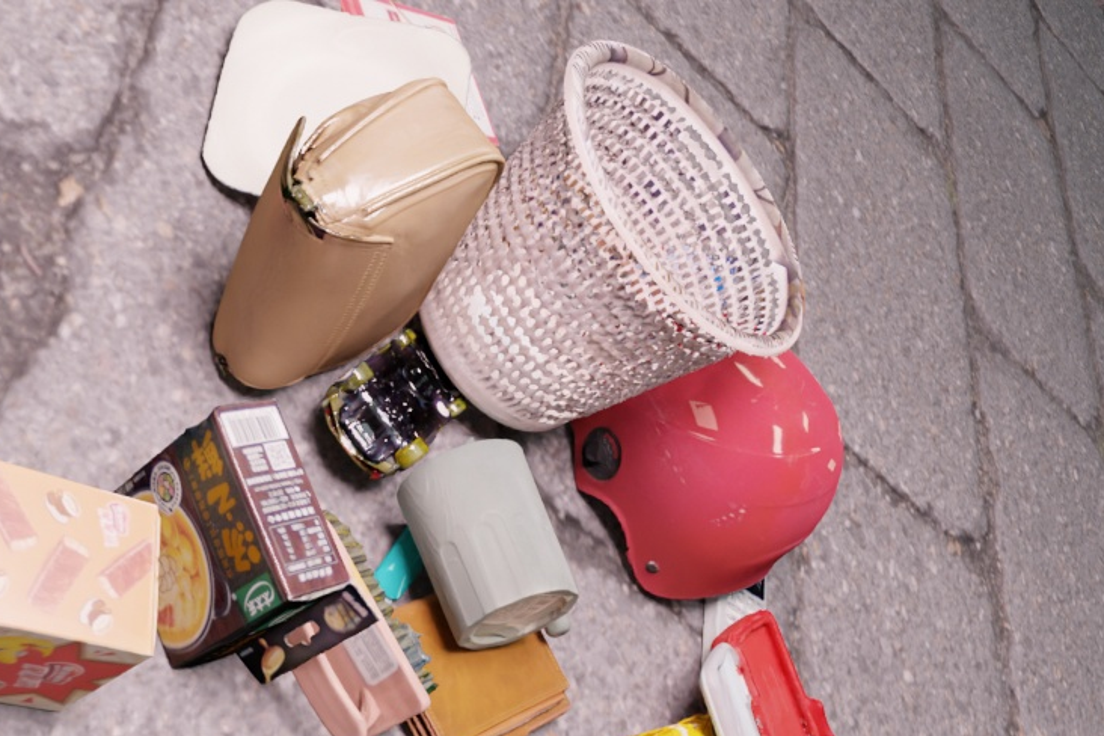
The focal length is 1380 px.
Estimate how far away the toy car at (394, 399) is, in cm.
89.3
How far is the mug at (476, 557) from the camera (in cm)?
85.6
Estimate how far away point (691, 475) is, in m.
0.967
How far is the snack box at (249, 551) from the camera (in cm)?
71.5
